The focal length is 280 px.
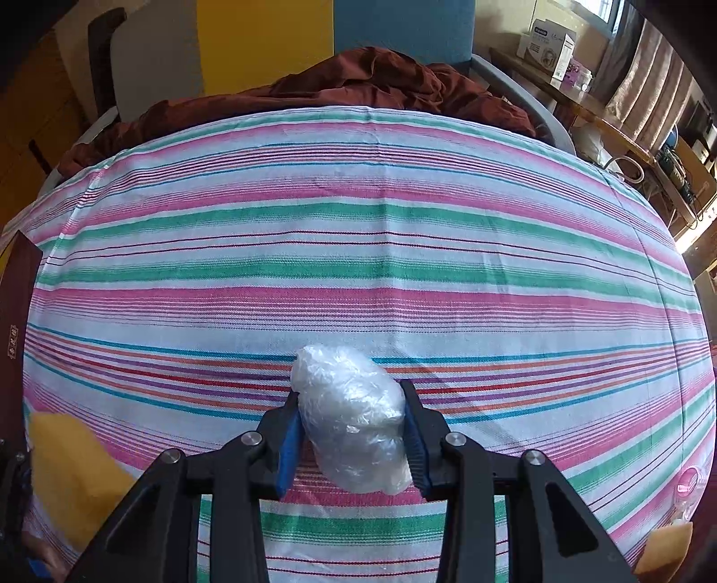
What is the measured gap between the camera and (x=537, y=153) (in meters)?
0.223

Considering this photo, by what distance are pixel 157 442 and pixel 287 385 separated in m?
0.084

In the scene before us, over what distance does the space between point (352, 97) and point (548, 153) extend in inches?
10.35

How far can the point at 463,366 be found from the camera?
13.2 cm

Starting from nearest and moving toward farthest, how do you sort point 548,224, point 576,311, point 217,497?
point 217,497
point 576,311
point 548,224

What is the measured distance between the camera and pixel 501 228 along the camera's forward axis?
17.1cm

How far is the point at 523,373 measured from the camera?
0.130 m

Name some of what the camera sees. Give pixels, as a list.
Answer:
- sponge [67,466]

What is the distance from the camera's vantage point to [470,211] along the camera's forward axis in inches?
6.90

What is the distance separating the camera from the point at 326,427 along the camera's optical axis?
9.6 cm

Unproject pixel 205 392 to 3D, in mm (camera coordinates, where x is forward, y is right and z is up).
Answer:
(123, -76, -41)

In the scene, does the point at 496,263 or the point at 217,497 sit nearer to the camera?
the point at 217,497

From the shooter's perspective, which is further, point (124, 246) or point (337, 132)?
point (337, 132)

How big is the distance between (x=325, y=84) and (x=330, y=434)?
1.393ft

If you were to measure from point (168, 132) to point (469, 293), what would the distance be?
378mm

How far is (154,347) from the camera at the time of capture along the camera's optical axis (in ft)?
0.426

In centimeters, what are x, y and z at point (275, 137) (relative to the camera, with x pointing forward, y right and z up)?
(20.7, -7.1, 16.0)

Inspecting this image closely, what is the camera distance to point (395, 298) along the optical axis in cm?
14.6
